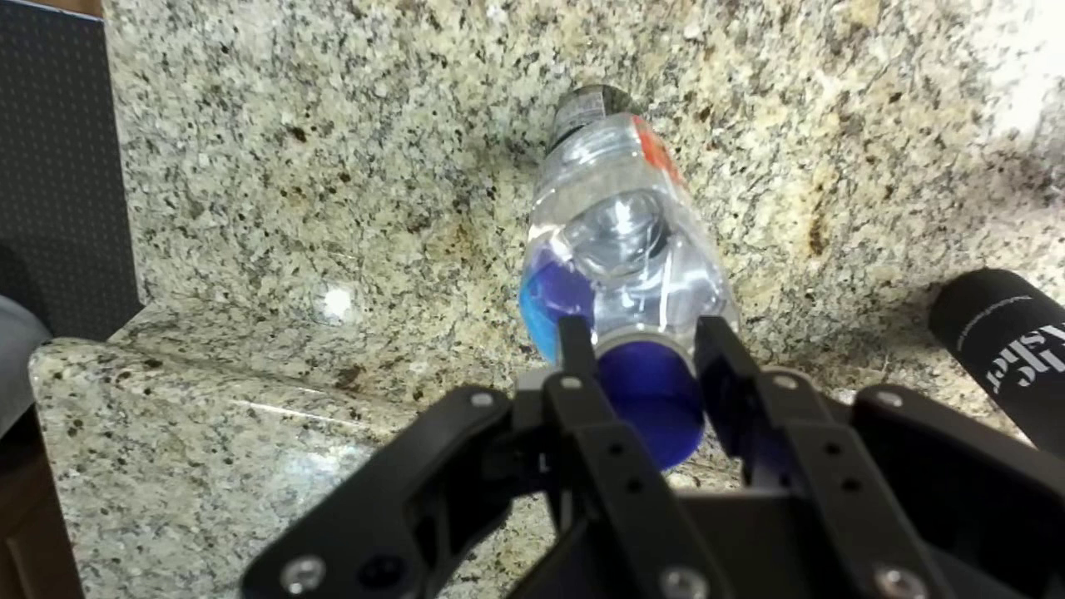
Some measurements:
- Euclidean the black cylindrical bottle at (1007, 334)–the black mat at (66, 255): 1.813 meters
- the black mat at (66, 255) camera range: 1.482 meters
